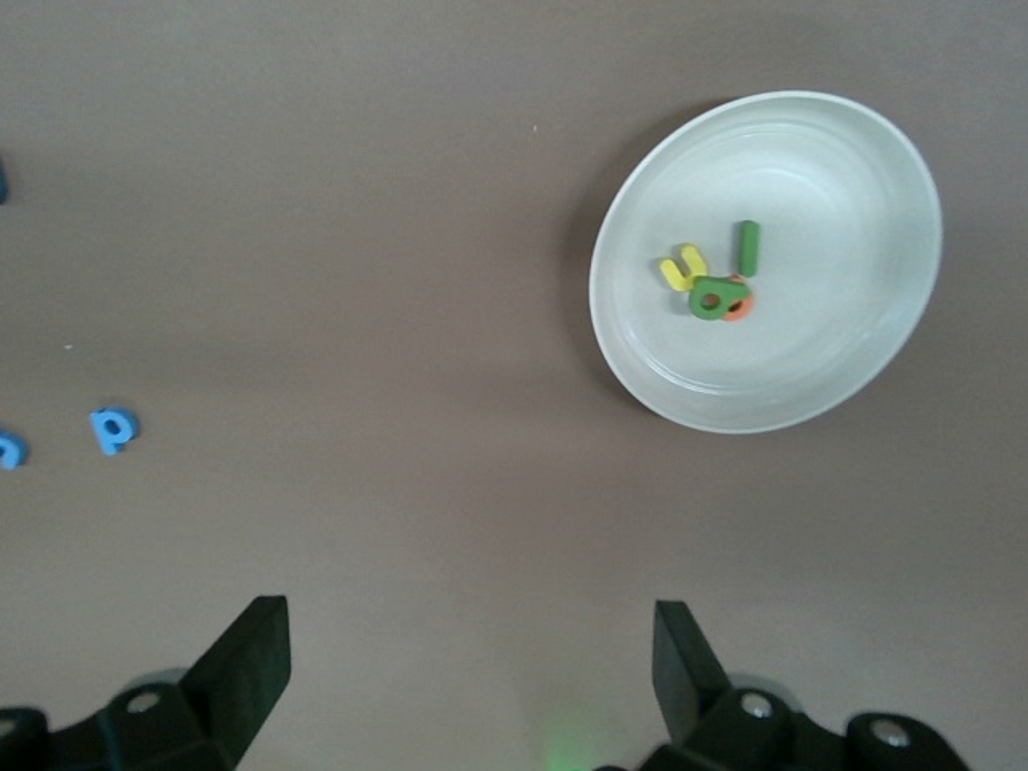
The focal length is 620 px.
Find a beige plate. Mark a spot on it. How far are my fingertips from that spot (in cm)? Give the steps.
Where the fingertips would meet: pixel (477, 614), depth ≈ 16.4 cm
Beige plate: pixel (768, 262), depth ≈ 37.0 cm
Ahead = object depth - fingertip depth = 37.0 - 16.4 = 20.6 cm
Right of the fingertips ≈ 16.0 cm
Down from the fingertips ≈ -13.5 cm
Distance = sqrt(ahead^2 + right^2 + down^2) = sqrt(20.6^2 + 16.0^2 + (-13.5)^2) = 29.4 cm
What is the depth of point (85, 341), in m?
0.40
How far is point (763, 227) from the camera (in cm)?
36.1
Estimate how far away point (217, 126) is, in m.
0.34
